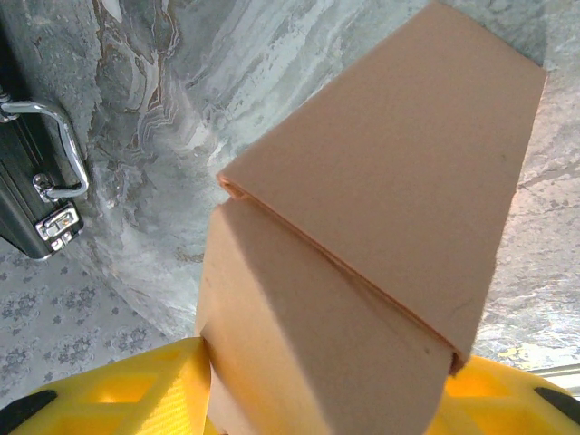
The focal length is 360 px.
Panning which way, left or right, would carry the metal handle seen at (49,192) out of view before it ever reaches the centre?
Right
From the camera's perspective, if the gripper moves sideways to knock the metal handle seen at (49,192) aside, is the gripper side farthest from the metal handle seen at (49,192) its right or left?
Right
